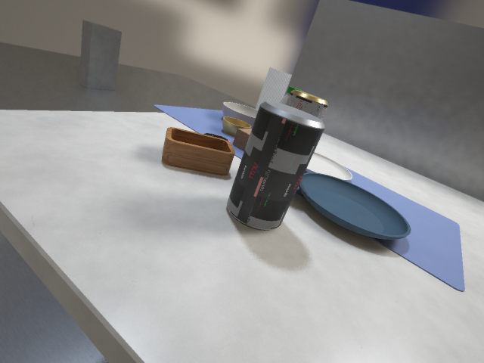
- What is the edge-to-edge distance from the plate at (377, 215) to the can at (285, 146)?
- 5 cm
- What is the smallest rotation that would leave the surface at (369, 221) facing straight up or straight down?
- 0 deg
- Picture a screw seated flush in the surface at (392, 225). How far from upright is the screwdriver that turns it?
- 32 deg
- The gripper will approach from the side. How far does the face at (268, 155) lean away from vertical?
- 0 deg
